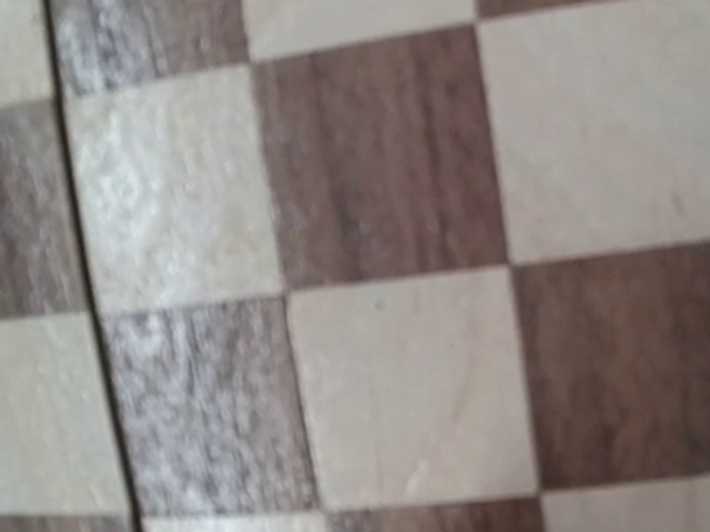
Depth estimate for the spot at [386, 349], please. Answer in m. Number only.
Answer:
0.12
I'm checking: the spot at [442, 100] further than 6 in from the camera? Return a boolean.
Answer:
False
